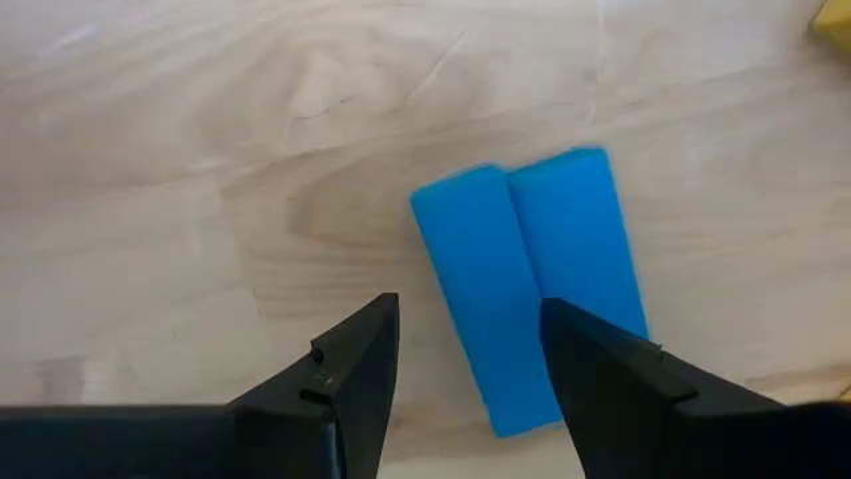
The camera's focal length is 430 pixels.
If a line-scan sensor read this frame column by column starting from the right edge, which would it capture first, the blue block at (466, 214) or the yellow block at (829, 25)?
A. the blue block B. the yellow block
B. the yellow block
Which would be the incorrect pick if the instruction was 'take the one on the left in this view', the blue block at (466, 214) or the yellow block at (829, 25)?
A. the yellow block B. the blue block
A. the yellow block
